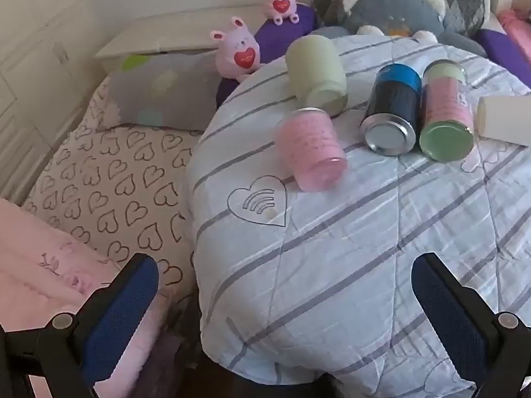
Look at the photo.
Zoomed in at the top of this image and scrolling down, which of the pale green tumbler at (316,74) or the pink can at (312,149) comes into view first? the pale green tumbler
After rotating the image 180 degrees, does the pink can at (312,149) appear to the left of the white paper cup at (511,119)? no
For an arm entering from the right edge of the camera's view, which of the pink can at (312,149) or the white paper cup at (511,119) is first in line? the white paper cup
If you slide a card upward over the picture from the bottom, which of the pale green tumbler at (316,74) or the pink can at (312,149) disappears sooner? the pink can
